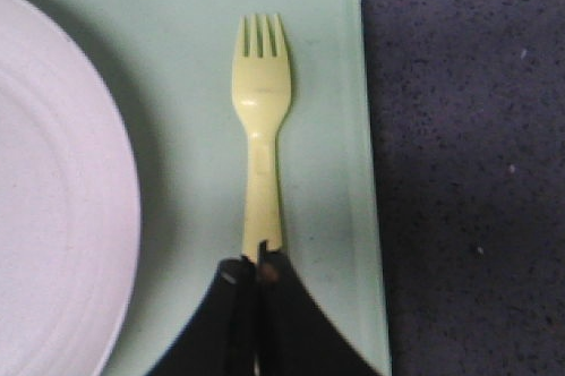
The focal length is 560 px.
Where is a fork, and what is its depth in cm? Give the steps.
Location: (262, 66)
Endpoints: (262, 15), (262, 242)
Size in pixels = 242 − 15 = 227 px
True size ≈ 10.1 cm
Distance from the camera = focal length × true size ÷ size in pixels = 560 × 10.1 ÷ 227 = 24.9 cm
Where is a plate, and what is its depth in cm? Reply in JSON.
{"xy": [13, 194], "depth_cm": 24.6}
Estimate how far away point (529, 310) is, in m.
0.227
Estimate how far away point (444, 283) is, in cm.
23.1
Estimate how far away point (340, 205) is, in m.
0.236
